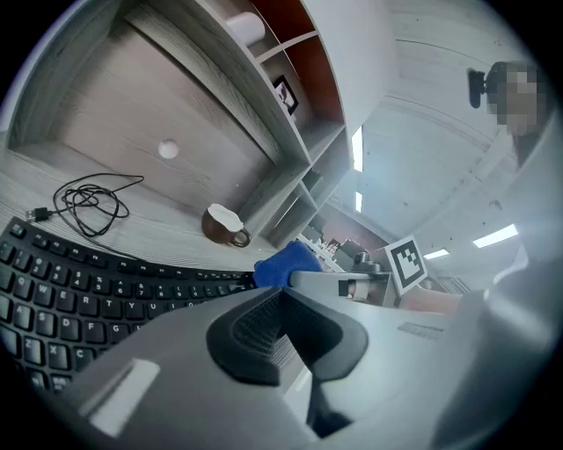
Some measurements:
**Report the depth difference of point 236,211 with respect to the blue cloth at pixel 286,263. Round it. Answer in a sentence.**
The camera's distance to point 236,211 is greater than its distance to the blue cloth at pixel 286,263 by 30 cm.

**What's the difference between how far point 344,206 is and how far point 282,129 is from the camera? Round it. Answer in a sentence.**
Point 344,206 sits deeper in the scene than point 282,129, by 492 cm.

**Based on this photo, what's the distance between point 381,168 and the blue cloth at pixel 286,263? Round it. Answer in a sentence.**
The blue cloth at pixel 286,263 lies at a distance from point 381,168 of about 322 cm.

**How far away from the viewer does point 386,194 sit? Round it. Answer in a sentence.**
Relative to the camera, point 386,194 sits at a depth of 278 cm.

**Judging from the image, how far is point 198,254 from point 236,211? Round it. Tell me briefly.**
The 3D distance between point 198,254 and point 236,211 comes to 28 cm.

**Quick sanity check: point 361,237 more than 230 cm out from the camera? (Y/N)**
Y

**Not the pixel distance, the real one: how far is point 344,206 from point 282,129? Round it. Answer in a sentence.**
The vector from point 344,206 to point 282,129 has a length of 561 cm.

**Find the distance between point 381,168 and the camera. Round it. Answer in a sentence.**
From where the picture was taken, point 381,168 is about 229 cm away.

